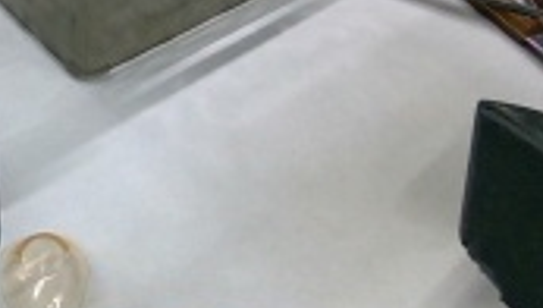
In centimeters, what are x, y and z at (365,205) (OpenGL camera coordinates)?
(3.4, -1.9, -26.2)

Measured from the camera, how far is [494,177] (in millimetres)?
96

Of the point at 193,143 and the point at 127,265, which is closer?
the point at 127,265

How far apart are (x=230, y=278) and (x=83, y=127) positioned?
81 mm

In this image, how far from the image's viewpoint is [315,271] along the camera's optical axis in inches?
9.38

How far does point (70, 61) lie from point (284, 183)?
0.097 metres

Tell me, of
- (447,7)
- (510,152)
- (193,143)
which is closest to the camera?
(510,152)

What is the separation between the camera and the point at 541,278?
89 millimetres

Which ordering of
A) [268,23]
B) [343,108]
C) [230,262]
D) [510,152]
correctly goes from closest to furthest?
[510,152] < [230,262] < [343,108] < [268,23]

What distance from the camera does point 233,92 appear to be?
0.934ft

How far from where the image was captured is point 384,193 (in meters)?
0.268

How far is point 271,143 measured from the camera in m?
0.271

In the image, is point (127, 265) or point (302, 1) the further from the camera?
point (302, 1)

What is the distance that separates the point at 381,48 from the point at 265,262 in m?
0.135

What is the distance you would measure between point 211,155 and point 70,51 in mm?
69

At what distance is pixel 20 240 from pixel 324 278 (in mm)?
102

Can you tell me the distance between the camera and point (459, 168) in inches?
11.26

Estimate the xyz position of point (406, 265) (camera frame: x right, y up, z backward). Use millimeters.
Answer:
(45, -38, -249)

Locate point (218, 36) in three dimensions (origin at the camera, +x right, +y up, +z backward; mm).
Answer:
(-25, 53, -305)

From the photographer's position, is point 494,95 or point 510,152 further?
point 494,95

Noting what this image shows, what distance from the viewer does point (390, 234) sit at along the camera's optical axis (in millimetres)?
256

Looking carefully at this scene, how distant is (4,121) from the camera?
0.809ft

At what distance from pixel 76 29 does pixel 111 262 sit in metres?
0.090
